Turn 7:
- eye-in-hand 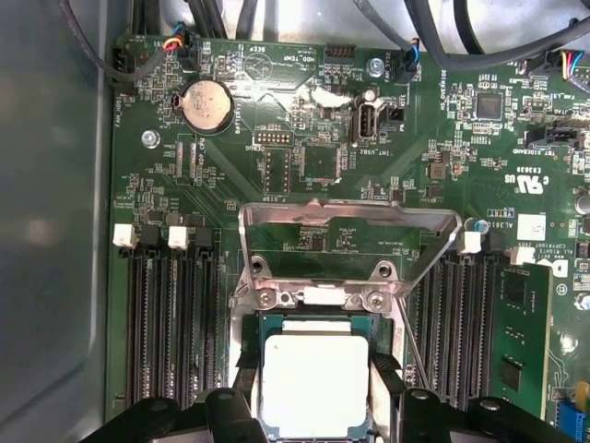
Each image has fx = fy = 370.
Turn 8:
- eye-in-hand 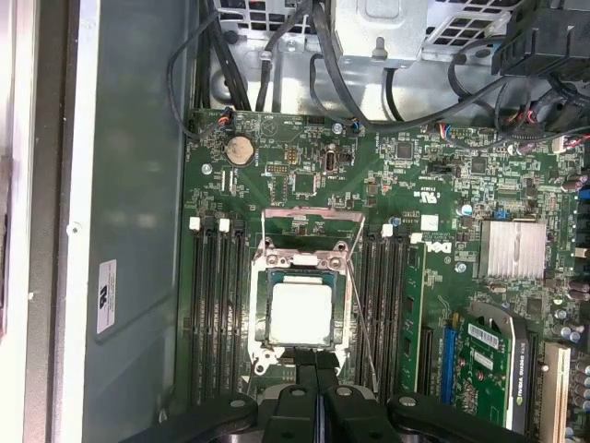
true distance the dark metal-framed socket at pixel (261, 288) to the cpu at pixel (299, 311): 33 millimetres.
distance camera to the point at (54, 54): 119 millimetres.
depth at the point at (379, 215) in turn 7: 161 millimetres.
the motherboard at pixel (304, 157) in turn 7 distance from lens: 160 millimetres.
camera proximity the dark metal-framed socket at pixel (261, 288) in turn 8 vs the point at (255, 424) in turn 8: The point at (255, 424) in turn 8.
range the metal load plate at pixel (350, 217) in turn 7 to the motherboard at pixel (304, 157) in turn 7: 34 millimetres.
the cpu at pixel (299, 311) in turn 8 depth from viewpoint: 270 millimetres.
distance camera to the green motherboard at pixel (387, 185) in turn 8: 279 millimetres.
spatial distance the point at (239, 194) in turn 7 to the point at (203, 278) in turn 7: 39 millimetres.
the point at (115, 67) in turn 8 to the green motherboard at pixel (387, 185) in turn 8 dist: 196 millimetres.
